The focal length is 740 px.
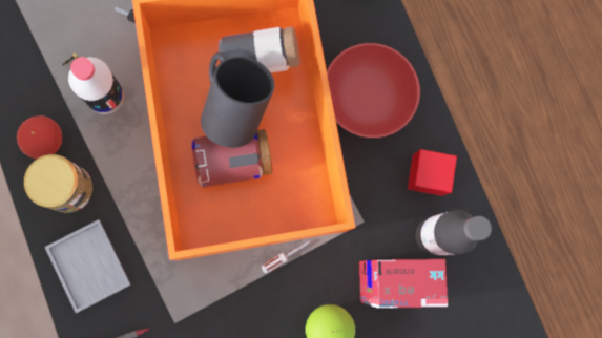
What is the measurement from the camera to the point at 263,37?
107.0 centimetres

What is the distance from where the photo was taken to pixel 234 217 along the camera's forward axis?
115.0 centimetres

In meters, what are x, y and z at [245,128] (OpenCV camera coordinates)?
(-0.078, -0.057, 1.040)

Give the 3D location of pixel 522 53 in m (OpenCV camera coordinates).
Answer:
(0.657, -0.345, 2.204)

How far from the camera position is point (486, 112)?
7.125 ft

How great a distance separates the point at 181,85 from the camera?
3.844 ft

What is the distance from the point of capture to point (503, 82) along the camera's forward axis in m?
2.188

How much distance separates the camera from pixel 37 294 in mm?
1580

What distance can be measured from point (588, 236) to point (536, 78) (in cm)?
48.0

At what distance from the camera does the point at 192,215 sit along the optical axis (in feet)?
3.759

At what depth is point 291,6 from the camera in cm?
119.6

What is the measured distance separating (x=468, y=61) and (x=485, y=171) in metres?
0.330

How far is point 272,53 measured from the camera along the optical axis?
106.5cm

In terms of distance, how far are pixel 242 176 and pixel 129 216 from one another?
190 millimetres

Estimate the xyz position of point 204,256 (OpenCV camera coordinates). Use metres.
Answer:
(-0.148, 0.134, 1.142)
